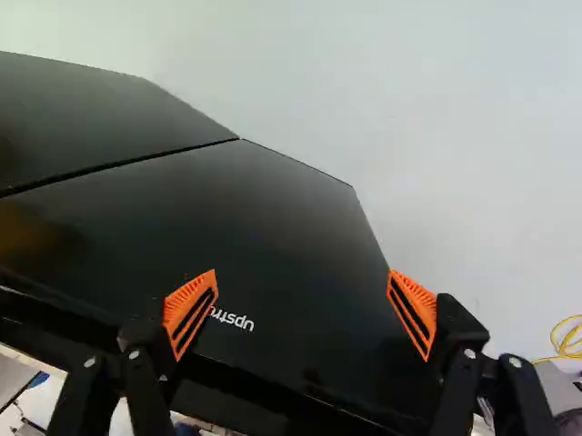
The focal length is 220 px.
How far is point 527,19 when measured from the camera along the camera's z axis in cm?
59.3

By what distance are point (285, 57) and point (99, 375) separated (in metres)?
0.871

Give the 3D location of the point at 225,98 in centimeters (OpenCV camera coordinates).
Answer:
(-27.3, -46.8, 77.5)

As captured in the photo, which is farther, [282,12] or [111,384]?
[282,12]

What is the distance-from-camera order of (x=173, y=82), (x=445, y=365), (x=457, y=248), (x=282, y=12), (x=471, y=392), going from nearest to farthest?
(x=471, y=392) → (x=445, y=365) → (x=282, y=12) → (x=173, y=82) → (x=457, y=248)

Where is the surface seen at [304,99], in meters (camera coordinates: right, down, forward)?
(0.011, -0.448, 0.750)

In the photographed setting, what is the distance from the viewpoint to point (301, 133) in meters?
0.797

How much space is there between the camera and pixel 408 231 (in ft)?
3.027

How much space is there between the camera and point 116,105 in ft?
1.524

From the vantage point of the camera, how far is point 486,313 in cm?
106.5

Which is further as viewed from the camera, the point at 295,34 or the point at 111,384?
the point at 295,34

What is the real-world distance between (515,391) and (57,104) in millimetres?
621

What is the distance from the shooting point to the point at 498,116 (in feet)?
2.348

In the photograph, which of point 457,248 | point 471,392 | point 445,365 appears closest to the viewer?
point 471,392

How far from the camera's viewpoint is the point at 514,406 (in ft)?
0.275

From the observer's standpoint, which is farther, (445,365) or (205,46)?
(205,46)

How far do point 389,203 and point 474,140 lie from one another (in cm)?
34.8

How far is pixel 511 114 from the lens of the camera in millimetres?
708

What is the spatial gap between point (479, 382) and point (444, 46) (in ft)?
2.994

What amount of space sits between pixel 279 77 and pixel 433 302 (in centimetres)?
82.5

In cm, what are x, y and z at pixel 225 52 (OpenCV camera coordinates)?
(-25.3, -58.9, 71.4)

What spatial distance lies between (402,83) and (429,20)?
172 mm

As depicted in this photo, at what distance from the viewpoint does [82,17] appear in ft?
2.300
